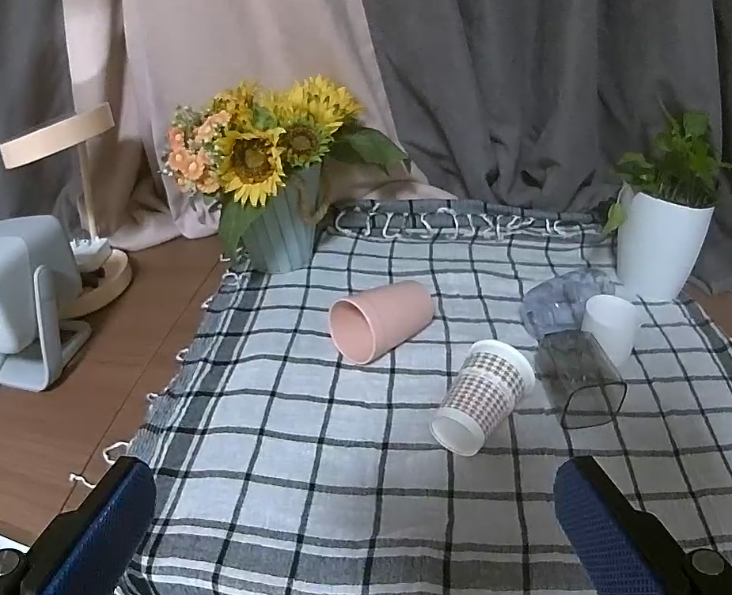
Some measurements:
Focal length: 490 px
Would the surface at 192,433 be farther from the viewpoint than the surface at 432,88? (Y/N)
N
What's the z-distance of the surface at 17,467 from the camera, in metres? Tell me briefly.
Looking through the camera, the surface at 17,467 is about 0.396 m away.
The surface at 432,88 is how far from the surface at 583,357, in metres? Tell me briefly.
The estimated distance from the surface at 432,88 to the surface at 583,357 is 0.454 m.
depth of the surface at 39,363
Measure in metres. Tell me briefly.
The camera sees the surface at 39,363 at a depth of 0.498 m.
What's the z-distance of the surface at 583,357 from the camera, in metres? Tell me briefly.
The surface at 583,357 sits 0.439 m from the camera.
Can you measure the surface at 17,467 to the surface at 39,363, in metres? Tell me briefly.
The distance of the surface at 17,467 from the surface at 39,363 is about 0.146 m.
